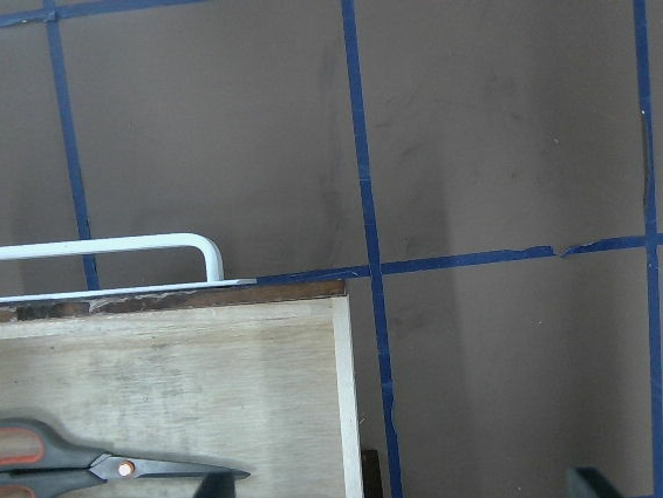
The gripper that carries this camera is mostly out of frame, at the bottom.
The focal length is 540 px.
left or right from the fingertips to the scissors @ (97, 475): Left
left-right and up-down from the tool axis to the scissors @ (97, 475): Left 18.1 centimeters, down 8.5 centimeters
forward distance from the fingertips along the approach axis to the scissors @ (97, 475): 18.5 centimeters
